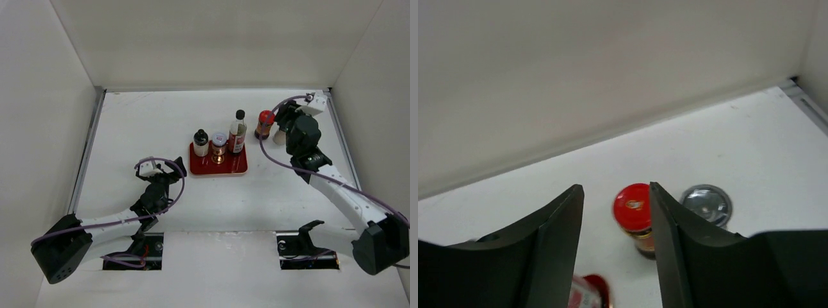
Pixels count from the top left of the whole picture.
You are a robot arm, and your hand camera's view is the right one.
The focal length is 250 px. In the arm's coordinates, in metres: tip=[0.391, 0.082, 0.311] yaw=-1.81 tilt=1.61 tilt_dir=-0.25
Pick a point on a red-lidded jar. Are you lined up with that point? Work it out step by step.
Red-lidded jar: pixel (634, 211)
Spot straight below the gripper: (684, 301)
Gap right in the picture ≈ -0.031 m
Gap up in the picture ≈ 0.075 m
Picture right, in the arm's axes = (cos(yaw), sin(yaw)) = (cos(-1.81), sin(-1.81)) = (-0.237, -0.972)
Picture up, in the arm's axes = (-sin(yaw), cos(yaw)) = (0.972, -0.237)
Move = gap right × picture right + gap up × picture up = -0.031 × (-0.237, -0.972) + 0.075 × (0.972, -0.237) = (0.080, 0.012) m
New position = tip + move = (0.391, 0.082) + (0.080, 0.012) = (0.471, 0.094) m
Length of the move = √(0.080² + 0.012²) = 0.081 m
Lined up (within 0.02 m)? 0.081 ≥ 0.02, so no
